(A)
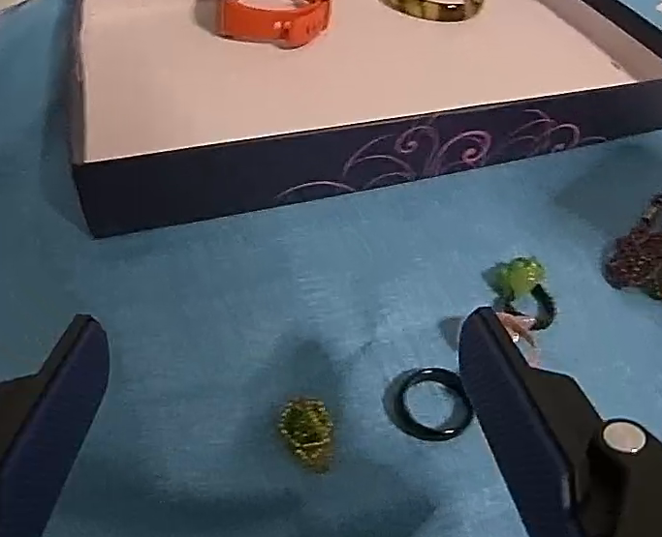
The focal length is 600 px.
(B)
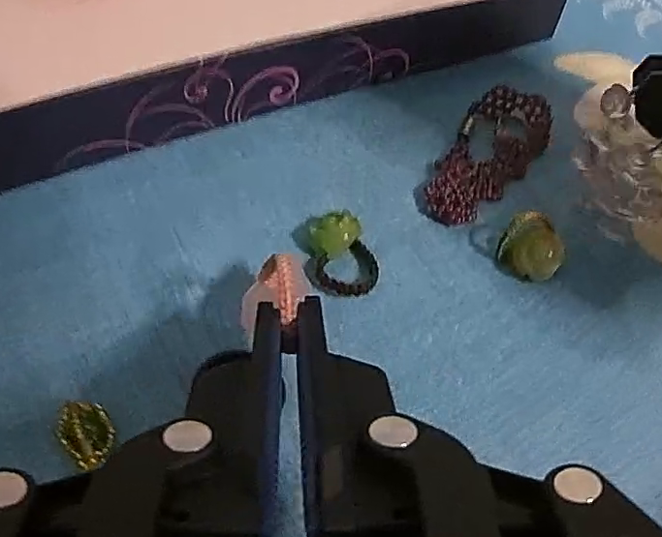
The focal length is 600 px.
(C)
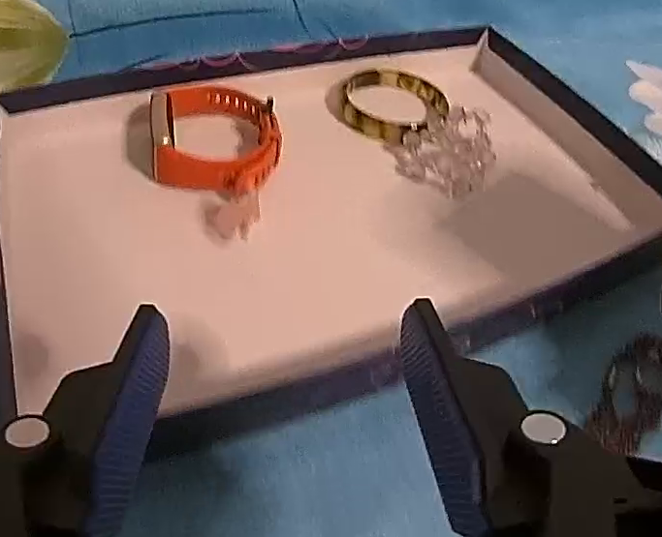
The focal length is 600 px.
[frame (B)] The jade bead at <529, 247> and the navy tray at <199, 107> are 110 mm apart.
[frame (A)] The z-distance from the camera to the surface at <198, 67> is 264 mm.
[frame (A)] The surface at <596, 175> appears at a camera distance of 233 mm.
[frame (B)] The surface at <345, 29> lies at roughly 185 mm from the camera.
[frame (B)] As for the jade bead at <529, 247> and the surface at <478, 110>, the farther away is the surface at <478, 110>.
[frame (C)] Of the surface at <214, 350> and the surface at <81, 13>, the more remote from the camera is the surface at <81, 13>.
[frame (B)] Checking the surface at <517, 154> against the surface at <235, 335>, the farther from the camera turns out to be the surface at <517, 154>.
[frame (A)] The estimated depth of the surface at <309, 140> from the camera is 190 mm.
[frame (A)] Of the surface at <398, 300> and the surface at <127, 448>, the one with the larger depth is the surface at <398, 300>.
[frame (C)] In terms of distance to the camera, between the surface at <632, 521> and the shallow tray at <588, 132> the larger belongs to the shallow tray at <588, 132>.
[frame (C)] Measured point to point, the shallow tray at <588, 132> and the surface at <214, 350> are 228 mm apart.
